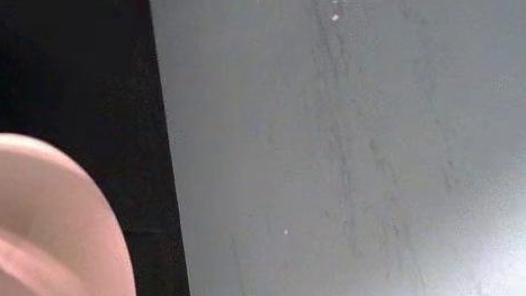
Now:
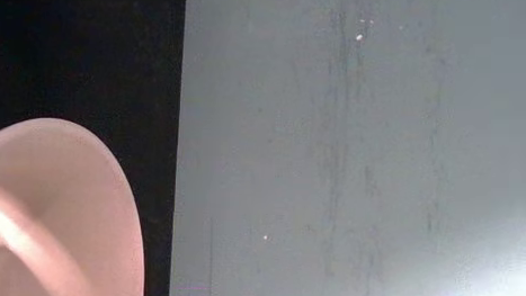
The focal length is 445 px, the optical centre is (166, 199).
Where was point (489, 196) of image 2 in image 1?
[503, 142]
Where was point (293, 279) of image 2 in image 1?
[322, 268]
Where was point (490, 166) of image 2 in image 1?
[496, 112]
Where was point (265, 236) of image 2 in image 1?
[285, 231]
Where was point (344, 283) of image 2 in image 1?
[374, 261]
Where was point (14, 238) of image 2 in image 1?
[6, 259]
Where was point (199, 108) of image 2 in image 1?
[196, 120]
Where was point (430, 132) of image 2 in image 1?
[427, 92]
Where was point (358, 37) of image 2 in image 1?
[334, 18]
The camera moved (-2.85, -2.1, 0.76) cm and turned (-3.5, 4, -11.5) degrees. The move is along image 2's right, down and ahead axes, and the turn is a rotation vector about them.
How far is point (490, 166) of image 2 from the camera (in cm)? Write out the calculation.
In image 1: (496, 112)
Lens distortion: too large to triangulate
Estimated depth ≈ 61.6 cm
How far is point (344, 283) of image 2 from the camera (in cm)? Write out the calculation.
In image 1: (374, 261)
Lens distortion: small
Without the rotation = (374, 261) rotated by (3.5, -4, 11.5) degrees = (323, 268)
Shift in x = 323 − 344 = -21 px
Pixels from centre = 323 − 166 = 157 px
Depth = (focal length × move right − pixels from centre × move ahead) / shift = (445 × (-2.85) − 157 × 0.76) / (-21) = (-1268.25 − 119.32) / (-21) = -1387.57 / (-21) = 66.1 cm
